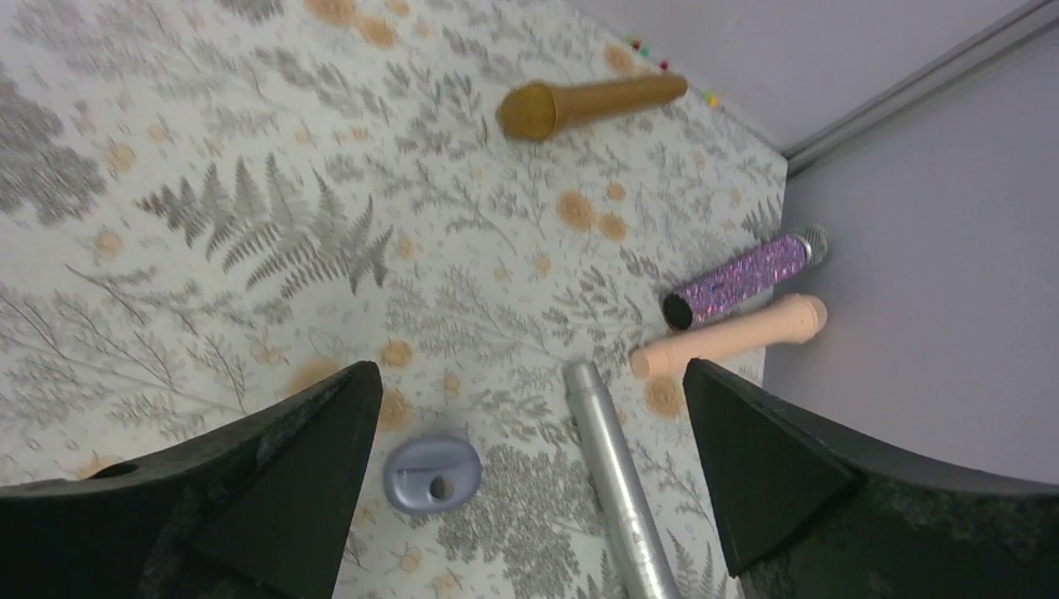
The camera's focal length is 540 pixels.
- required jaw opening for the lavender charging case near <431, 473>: 6.2 cm
